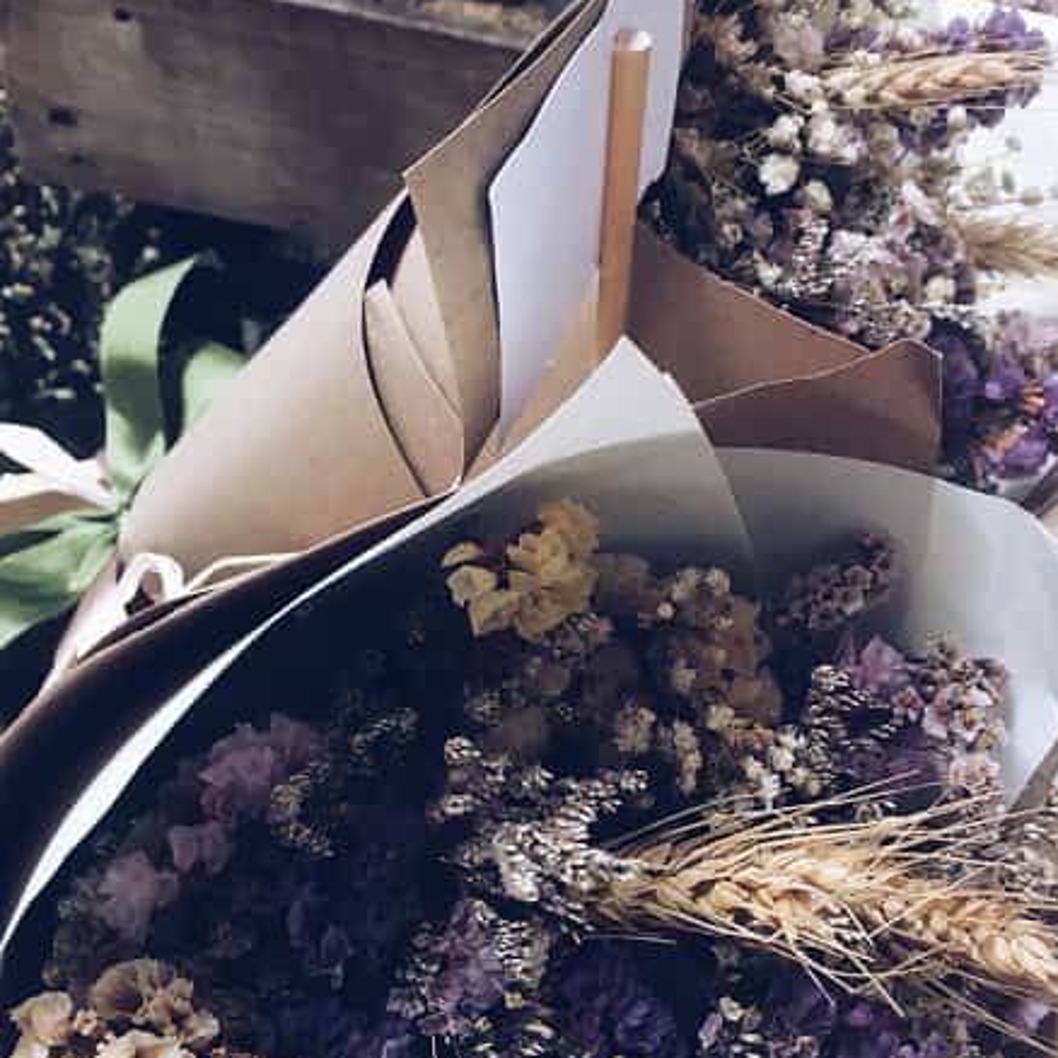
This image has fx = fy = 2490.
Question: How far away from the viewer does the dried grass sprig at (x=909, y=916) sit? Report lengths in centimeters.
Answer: 69.1 cm

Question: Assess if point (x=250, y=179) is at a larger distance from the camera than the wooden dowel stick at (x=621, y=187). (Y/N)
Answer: Y

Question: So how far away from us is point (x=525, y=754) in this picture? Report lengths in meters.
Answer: 0.744 m

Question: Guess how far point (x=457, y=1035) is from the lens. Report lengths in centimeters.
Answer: 71.5 cm

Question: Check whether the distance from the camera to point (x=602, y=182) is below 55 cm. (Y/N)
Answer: N

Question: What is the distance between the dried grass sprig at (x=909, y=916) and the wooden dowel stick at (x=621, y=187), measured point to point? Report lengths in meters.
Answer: 0.224 m

